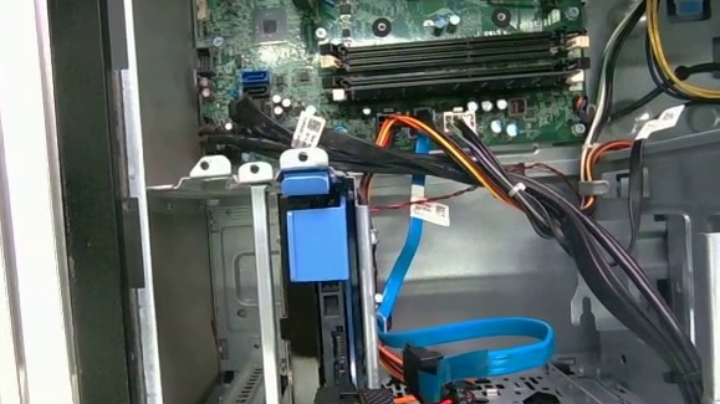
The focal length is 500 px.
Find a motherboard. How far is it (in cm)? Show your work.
Pixel: (362, 20)
Endpoints: (195, 31), (583, 31)
Size in the image = 583 - 195 = 388 px
Physical size ≈ 24.3 cm
Depth = focal length * physical size / size in the image = 500 * 24.3 / 388 = 31.3 cm
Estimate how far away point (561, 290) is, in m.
0.329
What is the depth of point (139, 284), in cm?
17.3
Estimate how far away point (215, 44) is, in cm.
31.8
